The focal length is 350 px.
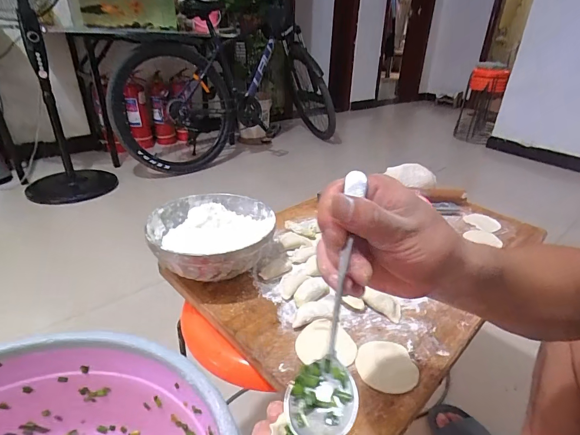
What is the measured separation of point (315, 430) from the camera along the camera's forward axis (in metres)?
0.187

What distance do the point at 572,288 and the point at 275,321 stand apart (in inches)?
12.18

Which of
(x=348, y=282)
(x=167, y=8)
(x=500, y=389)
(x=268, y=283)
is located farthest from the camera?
(x=167, y=8)

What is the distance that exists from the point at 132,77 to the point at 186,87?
1.591ft

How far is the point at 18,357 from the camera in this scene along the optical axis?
0.973ft

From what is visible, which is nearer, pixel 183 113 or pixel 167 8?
pixel 183 113

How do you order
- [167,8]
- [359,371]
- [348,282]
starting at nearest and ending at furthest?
1. [348,282]
2. [359,371]
3. [167,8]

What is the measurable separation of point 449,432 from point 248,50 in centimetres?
229.1

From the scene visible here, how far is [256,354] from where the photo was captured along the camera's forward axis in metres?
0.385

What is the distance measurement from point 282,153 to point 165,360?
2.175 meters

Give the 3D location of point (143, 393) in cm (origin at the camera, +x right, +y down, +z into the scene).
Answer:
(-12.4, 15.1, 30.7)

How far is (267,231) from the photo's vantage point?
478 mm

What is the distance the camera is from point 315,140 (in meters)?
2.595

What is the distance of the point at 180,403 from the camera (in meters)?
0.285

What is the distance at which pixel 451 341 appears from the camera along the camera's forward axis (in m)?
0.399

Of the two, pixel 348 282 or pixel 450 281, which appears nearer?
pixel 348 282

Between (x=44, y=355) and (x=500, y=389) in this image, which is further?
(x=500, y=389)

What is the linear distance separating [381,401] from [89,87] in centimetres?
237.6

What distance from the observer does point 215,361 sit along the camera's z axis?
0.419 m

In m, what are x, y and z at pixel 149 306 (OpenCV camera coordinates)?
(-0.478, 0.305, 1.233)

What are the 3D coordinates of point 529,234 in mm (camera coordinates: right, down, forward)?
(453, 32, 626)

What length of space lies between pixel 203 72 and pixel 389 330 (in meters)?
2.017

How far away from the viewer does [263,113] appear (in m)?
2.374
